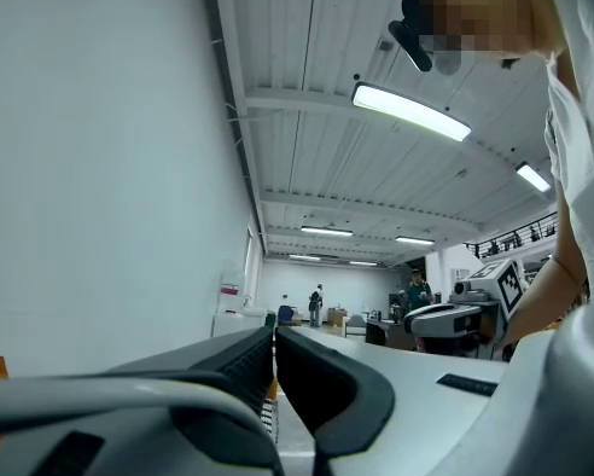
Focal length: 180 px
### Camera-to-spot at pixel (277, 256) range, in m?
5.24 meters

### Estimate the real-world distance between the spot at pixel (437, 289) and the spot at pixel (372, 150). (in m)
4.98 meters

### the depth at the spot at pixel (373, 241), in m?
4.73 meters

### Along the optical axis, what's the offset from the spot at pixel (277, 196) to the spot at pixel (437, 289), in m?
1.67 meters

### How far does the spot at pixel (318, 110) lie from the point of view of this shot, in m?
1.43 meters

